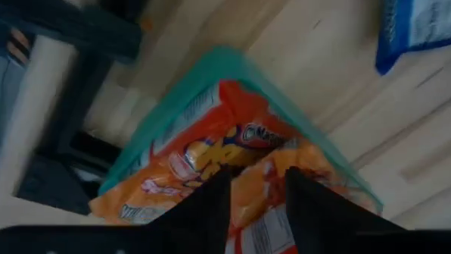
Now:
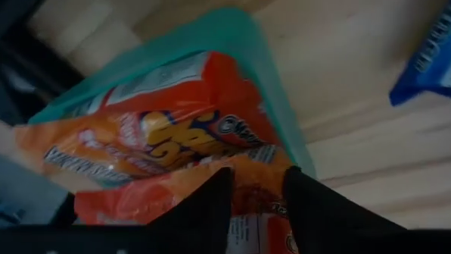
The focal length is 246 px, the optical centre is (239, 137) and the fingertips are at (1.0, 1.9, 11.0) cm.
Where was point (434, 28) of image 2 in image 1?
[387, 8]
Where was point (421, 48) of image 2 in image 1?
[384, 25]
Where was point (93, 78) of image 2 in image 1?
[129, 145]
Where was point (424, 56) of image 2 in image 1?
[386, 29]
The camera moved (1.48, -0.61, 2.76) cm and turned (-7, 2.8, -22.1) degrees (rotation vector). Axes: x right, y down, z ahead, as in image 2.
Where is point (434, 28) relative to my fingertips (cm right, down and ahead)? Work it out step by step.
Match in image 1: (387, 8)
Lens distortion: small, but the parallax is too slight for a reliable depth
Estimated depth ≈ 10.9 cm
Right of the camera ≈ 8.8 cm
Down from the camera ≈ -4.9 cm
From the fingertips = (right, down, depth) - fingertips = (8.8, -4.9, 10.9) - (1.0, 1.9, 11.0) = (7.8, -6.8, -0.1) cm
Is that point where the fingertips would close? no
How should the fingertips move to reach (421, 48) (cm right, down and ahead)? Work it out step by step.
Match in image 1: (384, 25)
Lens distortion: small
Corrected for the turn = (384, 25) rotated by (7, -2.8, 22.1) degrees = (412, 55)
Parallax in x = 412 - 421 = -9 px, too small to triangulate
Estimated depth ≈ 11.8 cm
Right of the camera ≈ 8.9 cm
Down from the camera ≈ -4.4 cm
From the fingertips = (right, down, depth) - fingertips = (8.9, -4.4, 11.8) - (1.0, 1.9, 11.0) = (7.9, -6.3, 0.8) cm
Is that point where the fingertips would close? no
